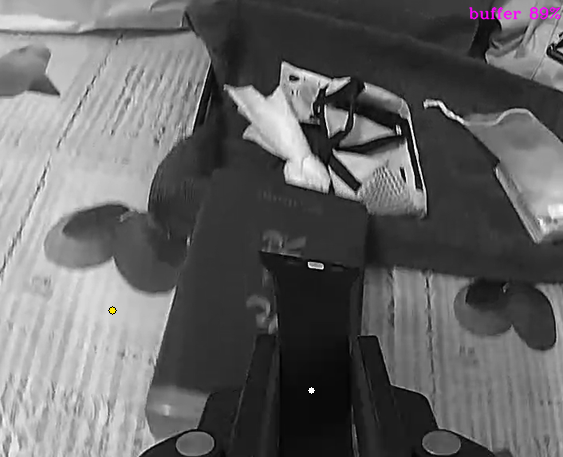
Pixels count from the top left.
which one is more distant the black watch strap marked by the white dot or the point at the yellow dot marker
The point at the yellow dot marker
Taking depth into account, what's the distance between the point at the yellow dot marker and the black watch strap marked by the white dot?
16.2 centimeters
